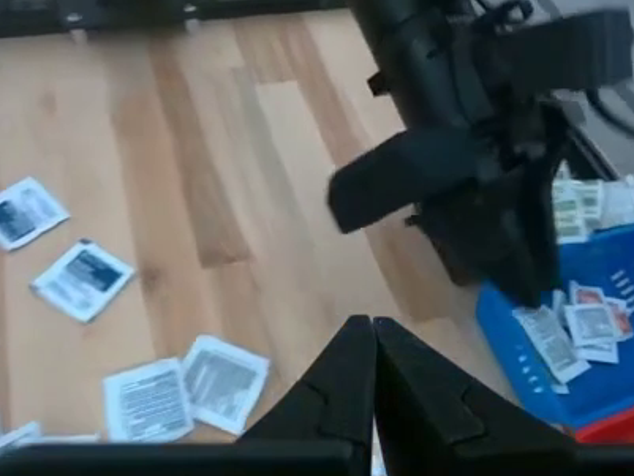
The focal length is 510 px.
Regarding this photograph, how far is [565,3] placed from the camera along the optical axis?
7.625 ft

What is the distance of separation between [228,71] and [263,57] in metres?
0.042

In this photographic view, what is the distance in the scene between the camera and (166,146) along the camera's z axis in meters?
0.438

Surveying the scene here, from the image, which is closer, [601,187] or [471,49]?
[471,49]

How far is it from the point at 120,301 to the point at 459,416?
331 mm

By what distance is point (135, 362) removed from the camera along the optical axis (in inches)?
13.17

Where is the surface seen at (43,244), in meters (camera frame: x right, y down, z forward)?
(-0.197, 0.005, 0.372)

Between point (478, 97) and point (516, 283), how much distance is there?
0.094m

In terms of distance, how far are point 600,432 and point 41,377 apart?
0.341m

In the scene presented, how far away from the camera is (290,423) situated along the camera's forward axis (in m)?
0.062

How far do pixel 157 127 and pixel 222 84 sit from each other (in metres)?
0.080

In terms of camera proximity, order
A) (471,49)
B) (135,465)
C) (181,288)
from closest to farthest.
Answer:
(135,465), (471,49), (181,288)

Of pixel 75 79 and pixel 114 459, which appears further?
pixel 75 79

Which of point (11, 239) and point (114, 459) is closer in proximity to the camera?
point (114, 459)

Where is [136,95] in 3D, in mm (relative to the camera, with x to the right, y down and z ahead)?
(-162, -128, 466)

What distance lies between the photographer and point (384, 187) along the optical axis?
207 millimetres

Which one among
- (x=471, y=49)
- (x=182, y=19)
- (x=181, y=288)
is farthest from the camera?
(x=182, y=19)

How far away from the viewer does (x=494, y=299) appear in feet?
1.121

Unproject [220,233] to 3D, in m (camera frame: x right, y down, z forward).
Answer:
(-0.074, -0.003, 0.398)

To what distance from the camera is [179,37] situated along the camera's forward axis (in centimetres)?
51.9

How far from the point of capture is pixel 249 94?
1.601ft

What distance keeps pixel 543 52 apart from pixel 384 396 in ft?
0.647

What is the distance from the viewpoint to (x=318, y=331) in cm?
36.3
